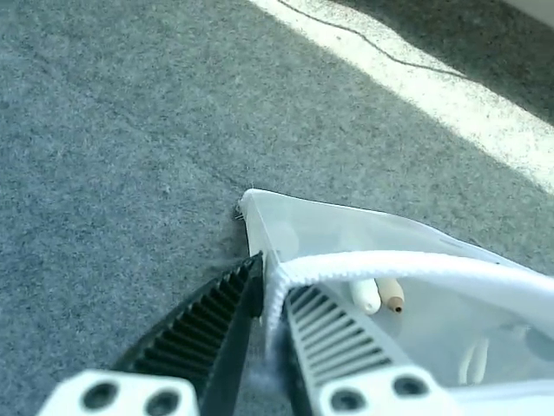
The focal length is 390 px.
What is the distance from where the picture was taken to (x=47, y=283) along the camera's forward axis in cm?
28.5

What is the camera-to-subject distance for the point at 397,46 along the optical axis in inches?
14.29

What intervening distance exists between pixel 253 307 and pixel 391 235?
0.197 meters

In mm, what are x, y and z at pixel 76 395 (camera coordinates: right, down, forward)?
(-36, 34, 71)

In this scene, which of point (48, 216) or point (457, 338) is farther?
point (48, 216)

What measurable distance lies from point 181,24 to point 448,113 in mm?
250

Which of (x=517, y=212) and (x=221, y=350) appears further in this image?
(x=517, y=212)

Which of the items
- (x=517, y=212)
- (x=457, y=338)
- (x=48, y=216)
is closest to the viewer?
(x=457, y=338)

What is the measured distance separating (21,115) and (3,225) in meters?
0.091

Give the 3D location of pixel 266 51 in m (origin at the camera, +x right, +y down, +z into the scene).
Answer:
(-0.010, -0.140, 0.352)

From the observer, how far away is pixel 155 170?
0.314m

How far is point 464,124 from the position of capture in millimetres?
346

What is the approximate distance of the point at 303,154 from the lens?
1.072 ft

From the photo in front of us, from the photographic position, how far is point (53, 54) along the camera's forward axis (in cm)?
33.6

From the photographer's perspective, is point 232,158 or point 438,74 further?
point 438,74

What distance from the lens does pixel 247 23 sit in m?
0.358

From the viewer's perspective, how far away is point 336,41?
36.0cm

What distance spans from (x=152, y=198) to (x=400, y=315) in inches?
8.10

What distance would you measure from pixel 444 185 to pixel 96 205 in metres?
0.280

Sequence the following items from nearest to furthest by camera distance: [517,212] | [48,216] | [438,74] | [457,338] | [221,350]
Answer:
[221,350] → [457,338] → [48,216] → [517,212] → [438,74]

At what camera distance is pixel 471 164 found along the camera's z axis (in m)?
0.336

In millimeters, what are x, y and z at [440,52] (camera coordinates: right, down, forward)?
(151, -144, 365)

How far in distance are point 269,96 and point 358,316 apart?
0.271 m
